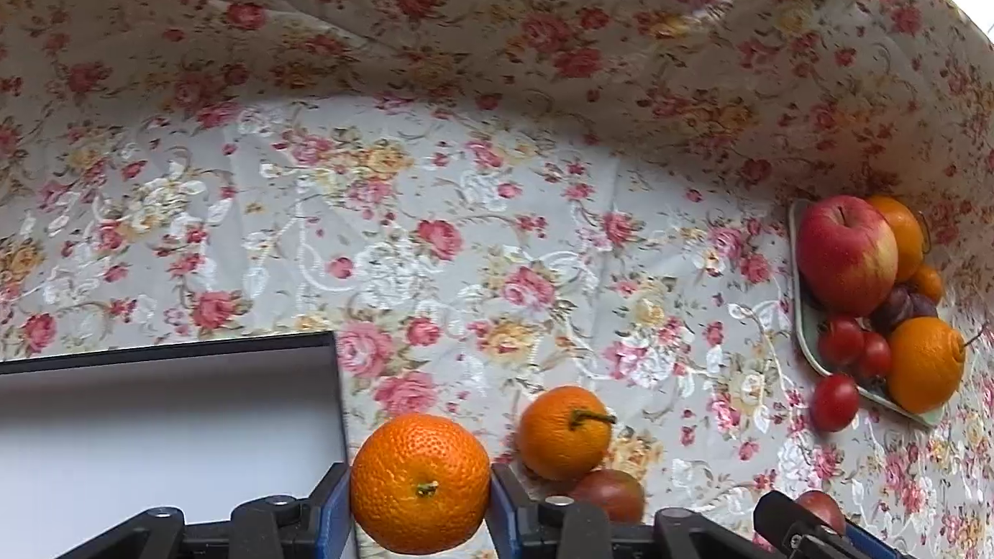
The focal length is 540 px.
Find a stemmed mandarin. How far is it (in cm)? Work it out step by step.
Location: (564, 432)
Opposite edges: (526, 470), (601, 402)
Size in the image = √((601 − 526)² + (470 − 402)²) = 101 px
Actual size ≈ 4.5 cm
Depth = focal length × actual size ÷ size in the image = 540 × 4.5 ÷ 101 = 24.1 cm
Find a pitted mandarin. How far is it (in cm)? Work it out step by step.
Location: (421, 470)
Opposite edges: (412, 554), (426, 414)
Size in the image = √((426 − 412)² + (554 − 414)²) = 141 px
Actual size ≈ 3.6 cm
Depth = focal length × actual size ÷ size in the image = 540 × 3.6 ÷ 141 = 13.8 cm
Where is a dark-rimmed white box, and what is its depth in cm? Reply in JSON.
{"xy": [58, 442], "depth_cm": 22.0}
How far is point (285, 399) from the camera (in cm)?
24.0
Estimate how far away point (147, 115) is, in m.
0.297
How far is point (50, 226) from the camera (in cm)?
26.8
